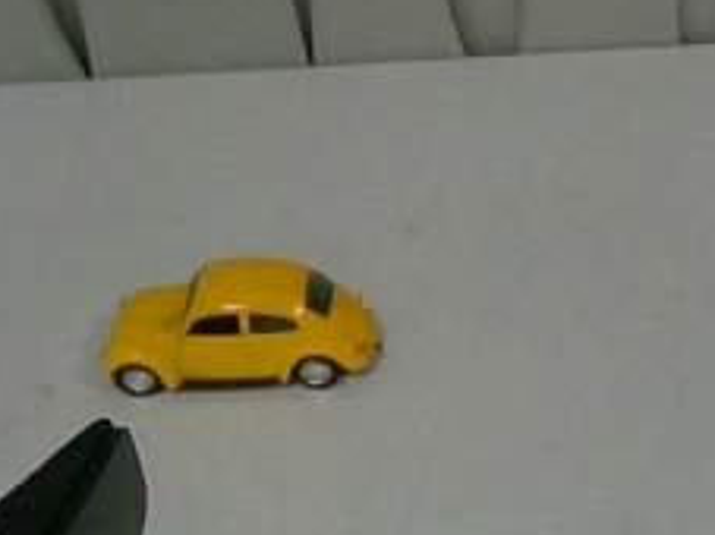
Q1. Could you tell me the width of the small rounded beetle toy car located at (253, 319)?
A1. 4.7 centimeters

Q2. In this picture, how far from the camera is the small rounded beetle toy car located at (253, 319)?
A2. 46.7 centimeters

